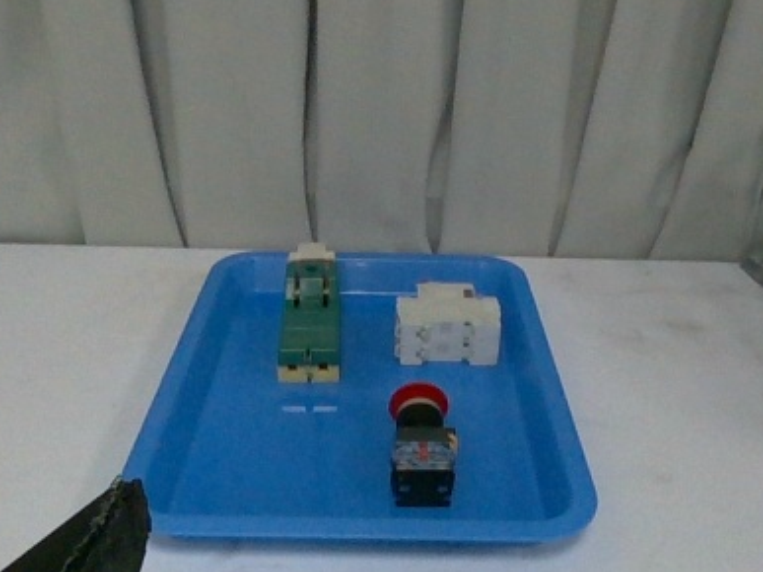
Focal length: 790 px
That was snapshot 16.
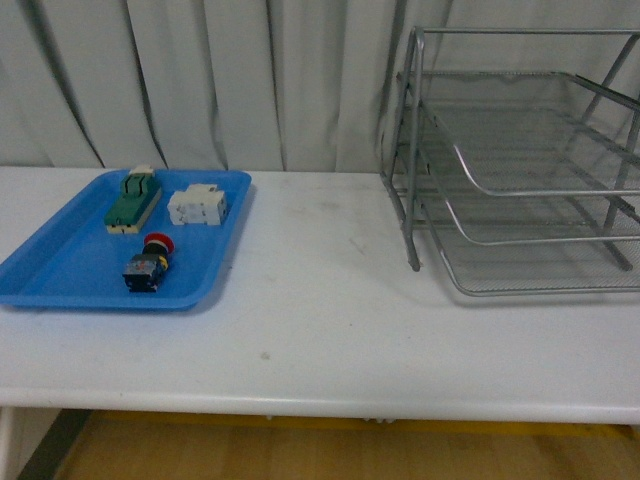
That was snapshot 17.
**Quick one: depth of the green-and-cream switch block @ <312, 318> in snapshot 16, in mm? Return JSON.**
{"result_mm": 584}

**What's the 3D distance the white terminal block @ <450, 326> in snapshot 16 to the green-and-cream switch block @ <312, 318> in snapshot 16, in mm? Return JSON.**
{"result_mm": 102}

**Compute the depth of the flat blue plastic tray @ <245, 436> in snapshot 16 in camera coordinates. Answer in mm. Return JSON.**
{"result_mm": 511}

